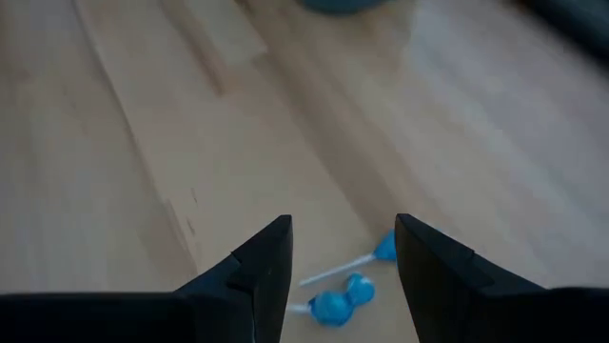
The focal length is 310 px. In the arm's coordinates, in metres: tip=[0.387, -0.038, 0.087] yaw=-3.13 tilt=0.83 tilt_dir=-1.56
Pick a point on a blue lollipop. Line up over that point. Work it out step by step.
Blue lollipop: pixel (330, 308)
Spot straight below the gripper: (323, 271)
Offset right in the image ≈ 0.003 m
Offset up in the image ≈ -0.023 m
Image right, in the arm's axes = (cos(yaw), sin(yaw)) = (cos(-3.13), sin(-3.13)) = (-1.000, -0.012)
Image up, in the arm's axes = (-sin(yaw), cos(yaw)) = (0.012, -1.000)
Move = offset right * image right + offset up * image up = 0.003 * (-1.000, -0.012) + (-0.023) * (0.012, -1.000) = (-0.003, 0.023) m
Goal = tip + move = (0.387, -0.038) + (-0.003, 0.023) = (0.384, -0.015) m
Distance to move = sqrt((-0.003)^2 + 0.023^2) = 0.023 m
Lined up before moving (within 0.02 m)? 0.023 >= 0.02, so no
